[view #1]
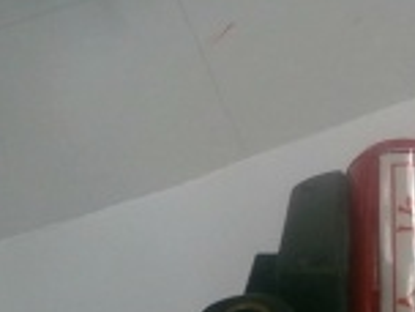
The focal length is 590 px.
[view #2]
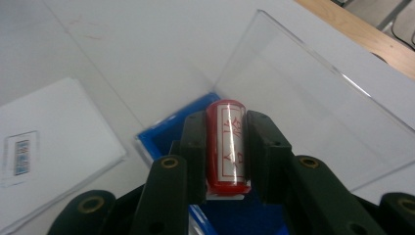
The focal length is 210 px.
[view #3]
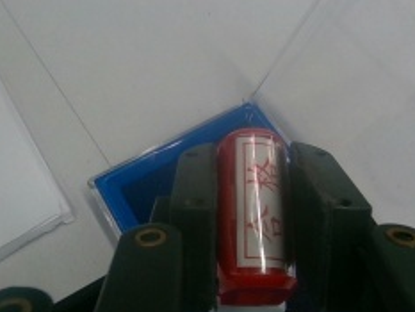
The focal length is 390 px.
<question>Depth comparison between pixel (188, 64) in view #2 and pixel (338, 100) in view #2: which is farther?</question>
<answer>Pixel (188, 64) in view #2.</answer>
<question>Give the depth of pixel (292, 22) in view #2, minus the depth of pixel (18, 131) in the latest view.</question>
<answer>11.7 cm.</answer>
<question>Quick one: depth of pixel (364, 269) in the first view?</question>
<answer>9.2 cm.</answer>
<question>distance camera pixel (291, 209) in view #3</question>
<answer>9.8 cm.</answer>
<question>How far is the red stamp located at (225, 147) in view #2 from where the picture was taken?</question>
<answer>9.5 cm.</answer>
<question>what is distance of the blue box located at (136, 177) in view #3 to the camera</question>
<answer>16.3 cm.</answer>
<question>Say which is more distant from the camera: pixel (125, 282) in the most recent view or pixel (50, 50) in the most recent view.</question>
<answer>Pixel (50, 50) in the most recent view.</answer>
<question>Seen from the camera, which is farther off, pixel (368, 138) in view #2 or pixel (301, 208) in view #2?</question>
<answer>Pixel (368, 138) in view #2.</answer>
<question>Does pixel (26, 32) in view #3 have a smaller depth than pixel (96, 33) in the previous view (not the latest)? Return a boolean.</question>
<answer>True</answer>
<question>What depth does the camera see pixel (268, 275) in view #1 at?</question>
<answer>8.5 cm.</answer>
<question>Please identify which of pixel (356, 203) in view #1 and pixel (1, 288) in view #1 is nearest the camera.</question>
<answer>Pixel (356, 203) in view #1.</answer>
